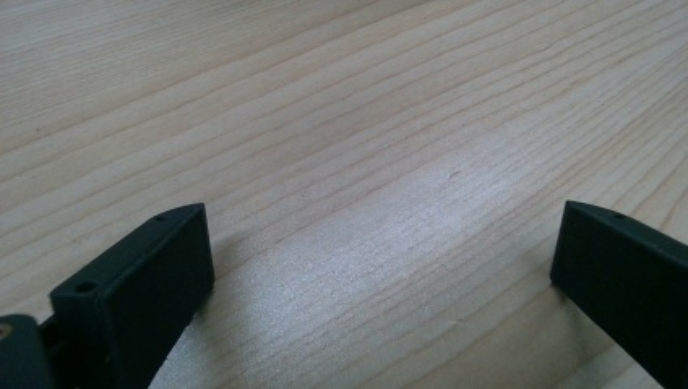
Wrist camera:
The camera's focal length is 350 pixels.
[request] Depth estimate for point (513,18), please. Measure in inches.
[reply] The camera is separated from point (513,18) by 7.0 in.
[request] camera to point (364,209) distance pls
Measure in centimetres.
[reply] Relative to the camera, point (364,209) sits at a depth of 13.4 cm.
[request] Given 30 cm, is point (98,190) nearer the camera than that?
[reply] Yes
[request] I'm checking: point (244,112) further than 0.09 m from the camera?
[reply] Yes
